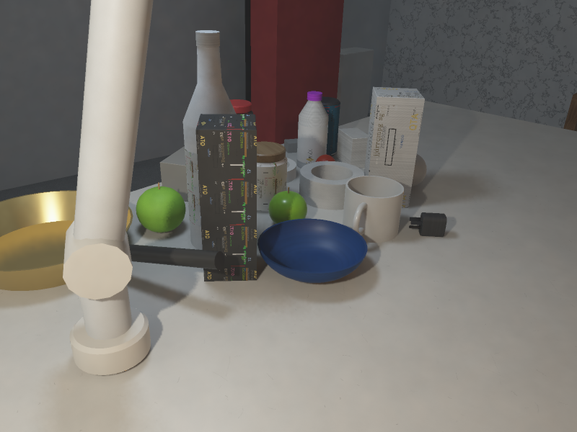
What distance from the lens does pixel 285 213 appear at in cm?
77.0

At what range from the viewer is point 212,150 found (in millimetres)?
580

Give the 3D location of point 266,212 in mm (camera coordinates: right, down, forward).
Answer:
(-38, -7, 853)

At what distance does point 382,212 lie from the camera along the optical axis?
0.745m

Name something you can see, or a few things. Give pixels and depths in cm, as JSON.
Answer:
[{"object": "box", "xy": [228, 193], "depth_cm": 60.6}, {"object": "bottle", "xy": [311, 130], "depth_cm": 99.8}, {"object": "mug", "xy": [373, 209], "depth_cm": 74.3}]

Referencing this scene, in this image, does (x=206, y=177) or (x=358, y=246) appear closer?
(x=206, y=177)

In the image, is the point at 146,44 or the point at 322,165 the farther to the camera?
the point at 322,165

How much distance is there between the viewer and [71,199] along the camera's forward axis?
799mm

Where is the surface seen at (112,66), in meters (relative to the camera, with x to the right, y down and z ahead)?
(-0.140, -0.119, 0.395)

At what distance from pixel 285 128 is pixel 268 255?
1.798 meters

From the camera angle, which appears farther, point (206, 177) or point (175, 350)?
point (206, 177)

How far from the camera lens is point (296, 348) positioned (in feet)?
1.801

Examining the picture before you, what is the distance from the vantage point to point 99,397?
0.479m

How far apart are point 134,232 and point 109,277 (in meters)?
0.324

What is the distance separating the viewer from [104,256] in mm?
452

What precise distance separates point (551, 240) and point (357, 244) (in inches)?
13.08

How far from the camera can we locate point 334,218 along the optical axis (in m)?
0.839

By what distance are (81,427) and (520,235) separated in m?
0.681
